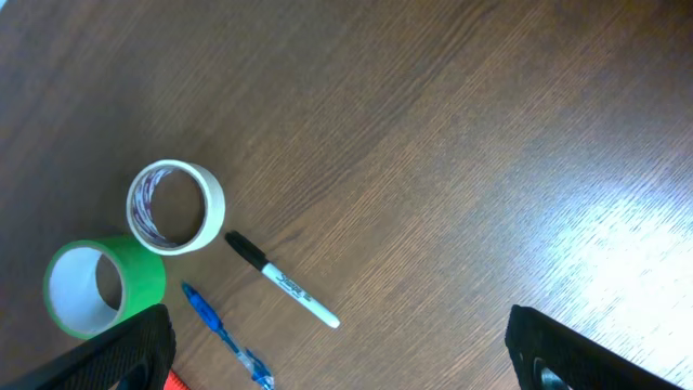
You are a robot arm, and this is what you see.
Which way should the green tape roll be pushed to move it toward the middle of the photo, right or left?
right

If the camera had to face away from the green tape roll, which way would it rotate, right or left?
right

